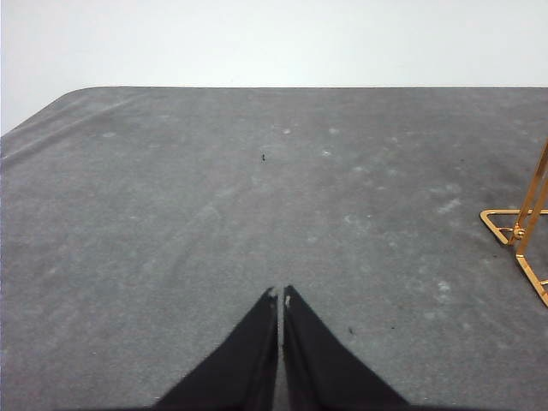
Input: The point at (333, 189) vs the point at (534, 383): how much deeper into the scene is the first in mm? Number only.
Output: 185
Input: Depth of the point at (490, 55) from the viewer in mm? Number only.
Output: 688
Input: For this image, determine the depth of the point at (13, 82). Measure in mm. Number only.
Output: 701
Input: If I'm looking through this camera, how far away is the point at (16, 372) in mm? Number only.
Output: 233
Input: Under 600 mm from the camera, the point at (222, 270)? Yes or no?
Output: Yes
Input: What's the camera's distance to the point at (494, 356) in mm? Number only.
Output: 241
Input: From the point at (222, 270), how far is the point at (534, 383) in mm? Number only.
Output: 216
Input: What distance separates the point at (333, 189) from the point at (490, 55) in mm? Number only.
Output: 487
